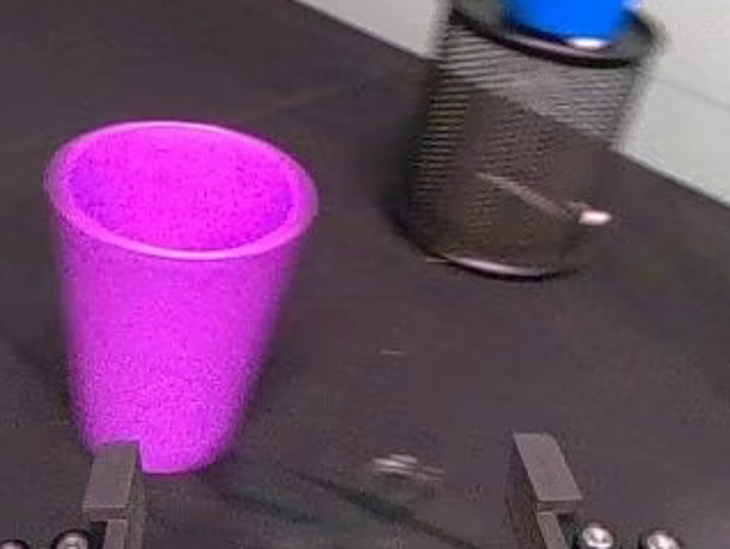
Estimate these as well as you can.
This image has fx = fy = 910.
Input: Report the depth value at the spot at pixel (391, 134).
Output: 0.453 metres
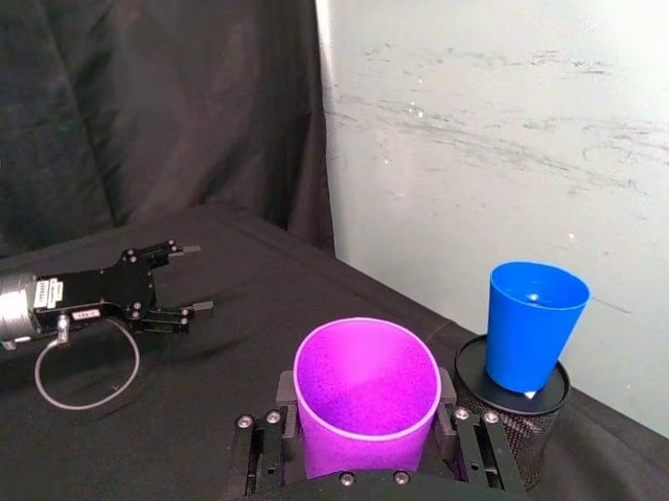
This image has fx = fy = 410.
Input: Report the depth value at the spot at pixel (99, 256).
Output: 0.692 metres
